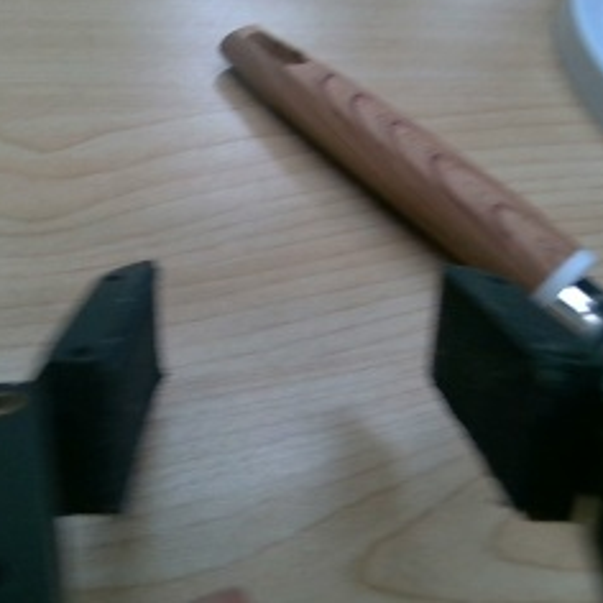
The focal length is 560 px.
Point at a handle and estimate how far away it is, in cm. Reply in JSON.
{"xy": [450, 200], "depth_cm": 13.6}
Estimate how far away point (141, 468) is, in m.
0.108
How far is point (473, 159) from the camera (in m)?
0.170
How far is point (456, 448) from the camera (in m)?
0.117
